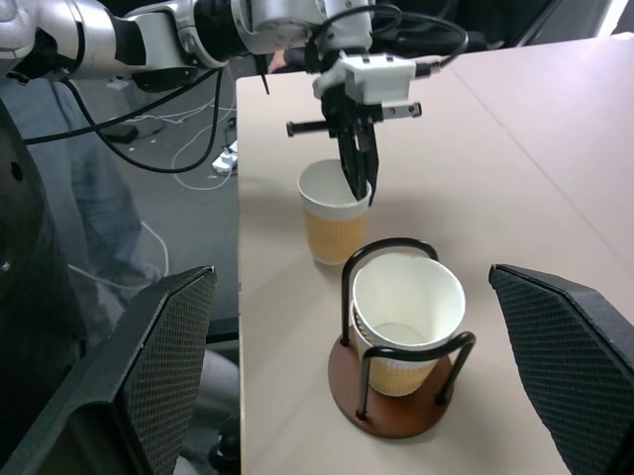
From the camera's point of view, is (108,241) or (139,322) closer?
(139,322)

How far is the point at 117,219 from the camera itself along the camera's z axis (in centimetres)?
101.1

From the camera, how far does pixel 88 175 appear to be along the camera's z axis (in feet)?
2.861

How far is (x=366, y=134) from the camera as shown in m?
0.350

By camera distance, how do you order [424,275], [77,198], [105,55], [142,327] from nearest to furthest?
[142,327]
[424,275]
[105,55]
[77,198]

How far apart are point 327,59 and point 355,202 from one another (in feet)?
0.438

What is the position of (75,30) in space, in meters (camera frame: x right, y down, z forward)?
(-0.191, -0.167, 0.310)

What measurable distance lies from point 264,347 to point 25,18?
309 mm

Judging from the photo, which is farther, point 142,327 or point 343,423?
point 343,423

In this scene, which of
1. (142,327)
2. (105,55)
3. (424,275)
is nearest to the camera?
(142,327)

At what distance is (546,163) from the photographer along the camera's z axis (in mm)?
512

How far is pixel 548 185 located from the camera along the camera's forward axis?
0.483 m

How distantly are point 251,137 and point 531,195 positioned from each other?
387 mm

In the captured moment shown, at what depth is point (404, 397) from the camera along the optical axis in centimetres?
31.1

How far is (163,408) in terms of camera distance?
2.73 inches

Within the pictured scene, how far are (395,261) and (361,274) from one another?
0.094 ft

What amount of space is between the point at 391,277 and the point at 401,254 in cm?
2.1

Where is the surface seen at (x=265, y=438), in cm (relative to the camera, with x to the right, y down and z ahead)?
(-3.7, 15.4, 30.3)

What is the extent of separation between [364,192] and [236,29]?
0.188 metres

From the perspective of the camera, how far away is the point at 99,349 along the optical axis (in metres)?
0.065

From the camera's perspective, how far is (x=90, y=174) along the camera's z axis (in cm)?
87.5

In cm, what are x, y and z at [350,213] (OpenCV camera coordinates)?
(3.2, -2.3, 35.4)

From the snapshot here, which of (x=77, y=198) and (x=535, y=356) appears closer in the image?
(x=535, y=356)
